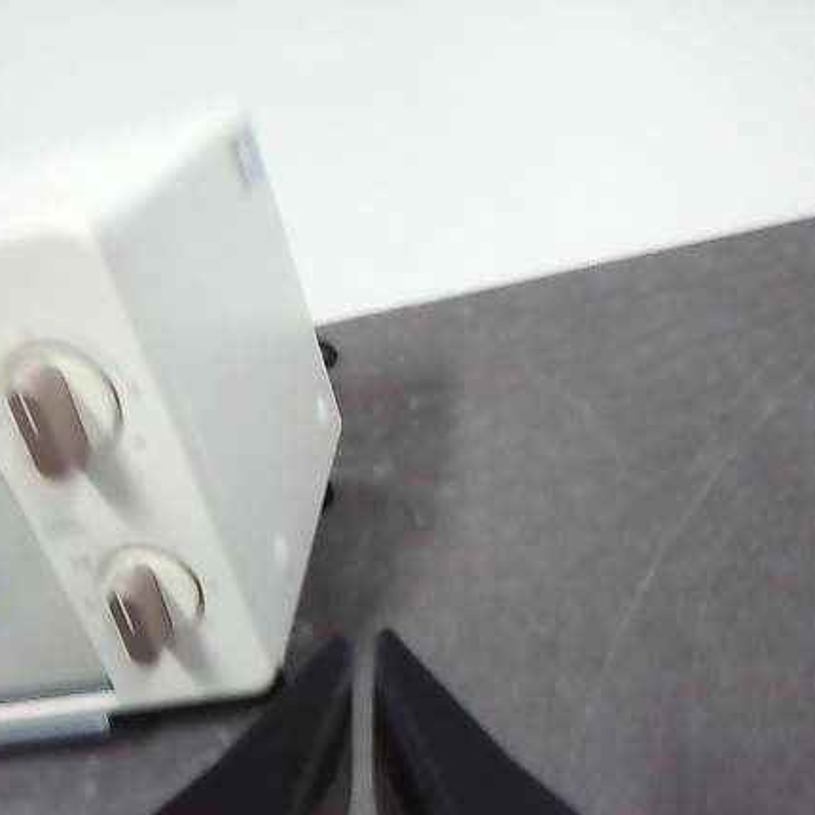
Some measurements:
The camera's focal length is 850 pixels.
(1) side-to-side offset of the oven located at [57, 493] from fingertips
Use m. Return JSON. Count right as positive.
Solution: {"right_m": -0.099}
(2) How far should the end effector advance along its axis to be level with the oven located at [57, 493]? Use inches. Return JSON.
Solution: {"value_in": 6.0}
